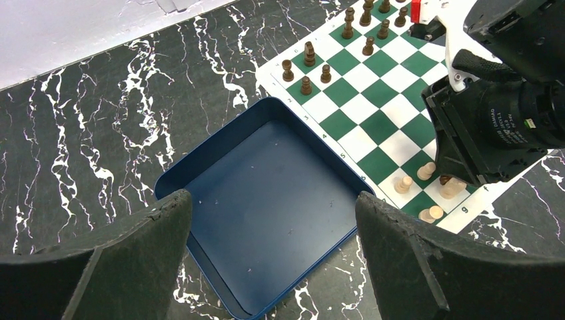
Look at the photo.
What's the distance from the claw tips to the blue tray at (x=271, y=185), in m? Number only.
0.213
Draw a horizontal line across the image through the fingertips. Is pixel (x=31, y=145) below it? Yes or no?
no
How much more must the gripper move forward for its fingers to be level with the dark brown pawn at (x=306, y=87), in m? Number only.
0.250
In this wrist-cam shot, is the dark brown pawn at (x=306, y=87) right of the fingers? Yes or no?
yes
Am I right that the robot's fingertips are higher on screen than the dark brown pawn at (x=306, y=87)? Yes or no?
no
